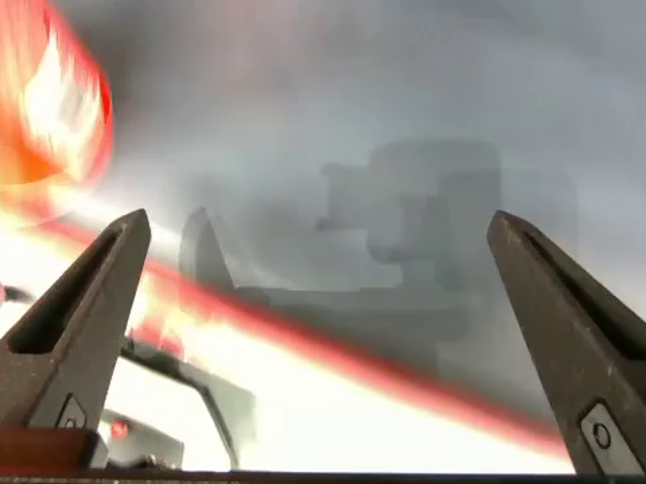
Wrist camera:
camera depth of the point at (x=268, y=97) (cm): 17.3
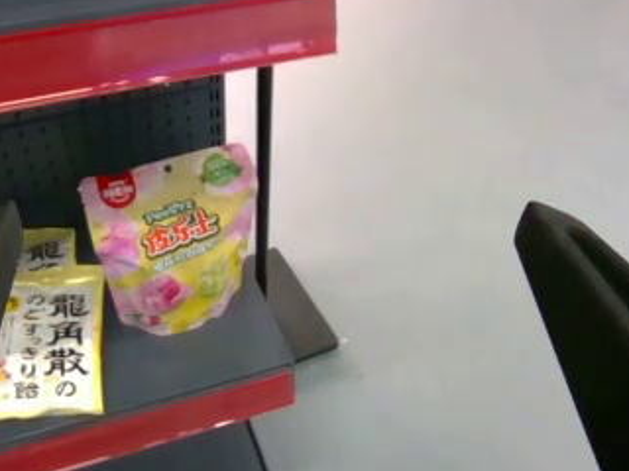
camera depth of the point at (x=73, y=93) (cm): 36.0
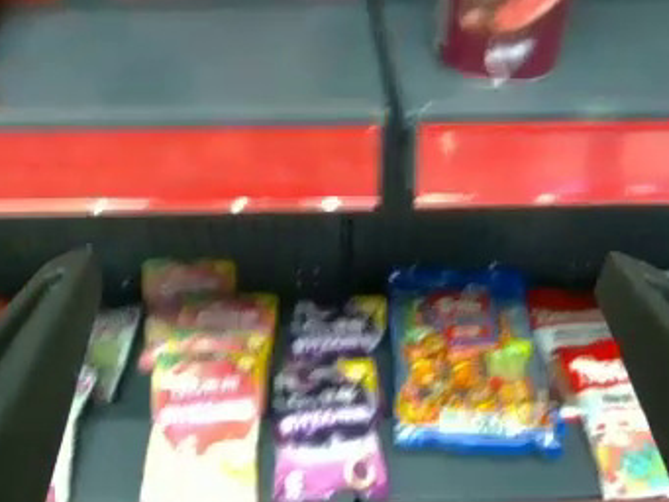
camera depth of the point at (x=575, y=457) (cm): 63.9
